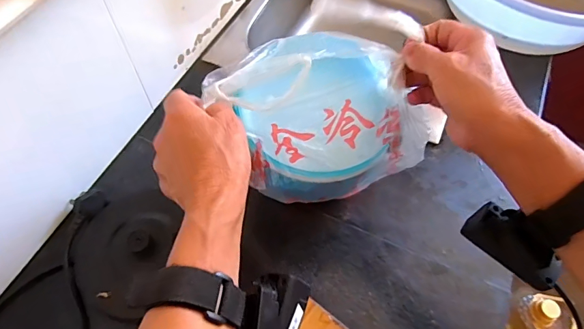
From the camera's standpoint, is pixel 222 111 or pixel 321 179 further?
pixel 321 179

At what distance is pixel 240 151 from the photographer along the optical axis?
293 mm

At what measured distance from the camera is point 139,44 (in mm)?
497

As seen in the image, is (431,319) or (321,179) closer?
(321,179)

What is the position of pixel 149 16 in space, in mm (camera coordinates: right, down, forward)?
(-177, -184, 498)

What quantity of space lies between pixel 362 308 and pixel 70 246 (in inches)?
13.11

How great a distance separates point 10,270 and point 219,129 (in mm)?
338

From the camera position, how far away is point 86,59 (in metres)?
0.449

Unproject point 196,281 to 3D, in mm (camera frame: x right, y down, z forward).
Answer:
(-54, 65, 224)

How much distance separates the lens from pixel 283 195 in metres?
0.365

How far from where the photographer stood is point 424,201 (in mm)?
501

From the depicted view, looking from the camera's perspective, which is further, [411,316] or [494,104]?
[411,316]

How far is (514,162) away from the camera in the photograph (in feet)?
0.935

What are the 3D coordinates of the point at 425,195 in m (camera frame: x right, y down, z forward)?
(0.169, 0.039, 0.506)

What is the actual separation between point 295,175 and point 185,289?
16.0 centimetres

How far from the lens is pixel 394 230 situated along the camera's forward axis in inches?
18.94

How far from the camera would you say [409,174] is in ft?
1.677

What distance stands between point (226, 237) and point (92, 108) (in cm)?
33.0

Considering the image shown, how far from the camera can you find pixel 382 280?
44.8 cm

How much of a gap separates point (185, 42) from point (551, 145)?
0.487m

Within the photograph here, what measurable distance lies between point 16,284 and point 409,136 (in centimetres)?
44.9

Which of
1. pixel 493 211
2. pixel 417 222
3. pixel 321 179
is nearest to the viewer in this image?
pixel 493 211

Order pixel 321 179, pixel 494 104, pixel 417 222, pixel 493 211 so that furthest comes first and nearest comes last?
pixel 417 222 → pixel 321 179 → pixel 493 211 → pixel 494 104
